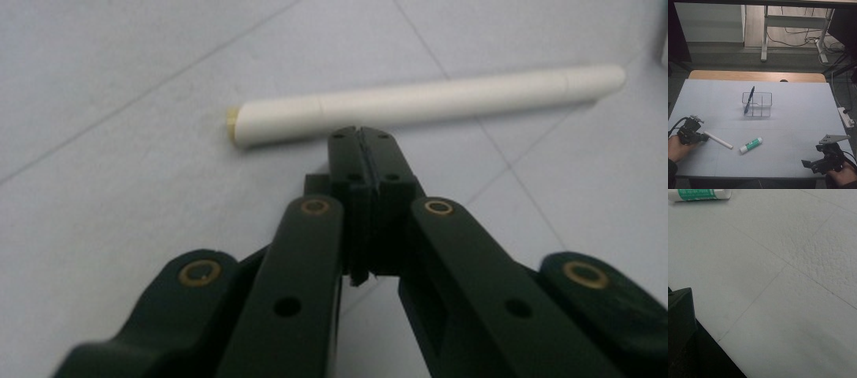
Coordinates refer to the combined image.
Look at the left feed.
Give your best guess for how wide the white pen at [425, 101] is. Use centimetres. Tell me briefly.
To fit around the white pen at [425, 101], the fingers should spread 1.3 centimetres.

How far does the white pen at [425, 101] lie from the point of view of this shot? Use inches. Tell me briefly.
In camera coordinates, the white pen at [425, 101] has a depth of 4.7 inches.

